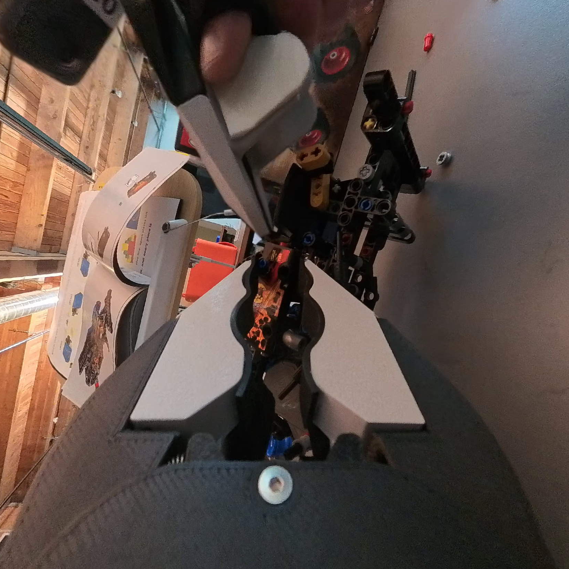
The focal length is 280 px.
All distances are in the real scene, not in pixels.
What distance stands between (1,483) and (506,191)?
6617mm

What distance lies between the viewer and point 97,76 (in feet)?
16.005

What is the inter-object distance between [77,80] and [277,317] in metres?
0.194

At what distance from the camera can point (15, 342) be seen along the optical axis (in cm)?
382.4

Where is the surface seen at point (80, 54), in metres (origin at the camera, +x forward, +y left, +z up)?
(0.164, 0.121, 0.135)

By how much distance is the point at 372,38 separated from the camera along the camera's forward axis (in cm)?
32.9

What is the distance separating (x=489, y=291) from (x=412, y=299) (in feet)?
0.156

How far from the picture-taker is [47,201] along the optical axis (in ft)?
12.486

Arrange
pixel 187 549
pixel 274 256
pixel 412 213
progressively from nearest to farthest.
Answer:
pixel 187 549 → pixel 274 256 → pixel 412 213

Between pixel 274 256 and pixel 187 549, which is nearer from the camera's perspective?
pixel 187 549

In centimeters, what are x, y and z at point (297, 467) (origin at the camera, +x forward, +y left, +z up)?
(5.1, -0.2, -3.4)

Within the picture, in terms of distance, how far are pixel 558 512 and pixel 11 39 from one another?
0.307 metres

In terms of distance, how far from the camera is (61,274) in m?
3.718

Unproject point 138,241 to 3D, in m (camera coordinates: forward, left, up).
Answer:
(0.348, 0.186, 0.053)

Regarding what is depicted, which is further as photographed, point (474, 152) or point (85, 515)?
point (474, 152)

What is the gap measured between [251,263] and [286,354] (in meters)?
0.051

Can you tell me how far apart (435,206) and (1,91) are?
4757 millimetres

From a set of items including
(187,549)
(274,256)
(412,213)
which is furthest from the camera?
(412,213)

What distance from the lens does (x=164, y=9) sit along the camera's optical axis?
10.7 centimetres

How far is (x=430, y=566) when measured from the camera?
0.040 m

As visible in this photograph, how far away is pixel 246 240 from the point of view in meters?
1.714

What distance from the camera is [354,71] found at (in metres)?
0.339
